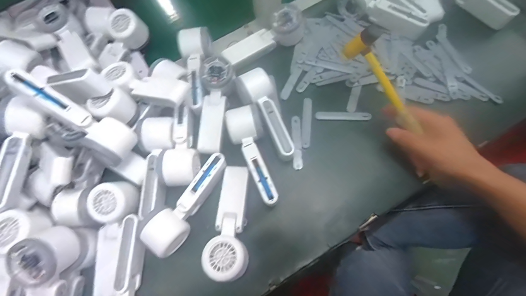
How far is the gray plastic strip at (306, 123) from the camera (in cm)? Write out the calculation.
Opposite edges: (308, 98), (304, 148)
Physical size: about 8.9 cm
Size in the image = sqrt((308 - 304)^2 + (148 - 98)^2) = 50 px
Focal length: about 270 px
Distance from the camera = focal length * physical size / size in the image = 270 * 8.9 / 50 = 48.1 cm
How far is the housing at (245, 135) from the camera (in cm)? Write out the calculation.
Opposite edges: (241, 106), (267, 205)
Physical size: about 16.3 cm
Size in the image = sqrt((267 - 241)^2 + (205 - 106)^2) = 102 px
Distance from the camera = focal length * physical size / size in the image = 270 * 16.3 / 102 = 43.1 cm
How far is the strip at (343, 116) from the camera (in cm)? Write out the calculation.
Opposite edges: (315, 115), (372, 116)
Physical size: about 10.1 cm
Size in the image = sqrt((372 - 315)^2 + (116 - 115)^2) = 57 px
Distance from the camera = focal length * physical size / size in the image = 270 * 10.1 / 57 = 47.8 cm
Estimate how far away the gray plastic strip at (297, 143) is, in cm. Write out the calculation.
Opposite edges: (295, 115), (298, 170)
Physical size: about 9.4 cm
Size in the image = sqrt((298 - 295)^2 + (170 - 115)^2) = 55 px
Distance from the camera = focal length * physical size / size in the image = 270 * 9.4 / 55 = 46.1 cm
